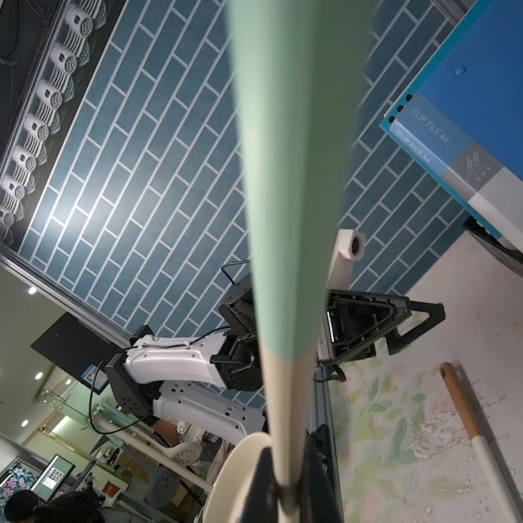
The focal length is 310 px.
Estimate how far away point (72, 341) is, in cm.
91.8
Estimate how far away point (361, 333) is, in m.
0.283
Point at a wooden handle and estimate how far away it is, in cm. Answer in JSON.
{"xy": [464, 409], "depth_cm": 40.2}
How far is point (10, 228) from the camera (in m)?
0.794
